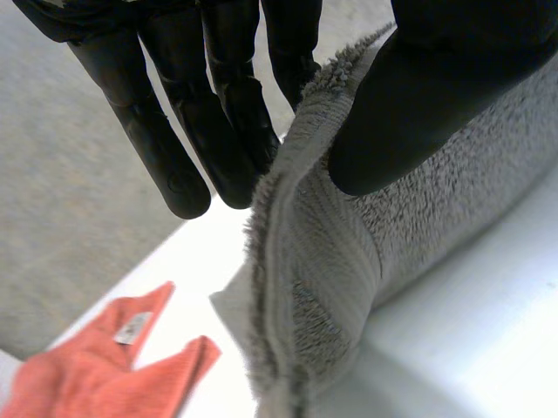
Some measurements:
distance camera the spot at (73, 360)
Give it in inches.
15 in.

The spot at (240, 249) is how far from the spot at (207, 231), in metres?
0.14 m.

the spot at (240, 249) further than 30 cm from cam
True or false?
True.

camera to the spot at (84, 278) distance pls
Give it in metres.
0.64 m.

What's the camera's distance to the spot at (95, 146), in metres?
0.61 m.

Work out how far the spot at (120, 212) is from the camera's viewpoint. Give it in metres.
0.65 m.

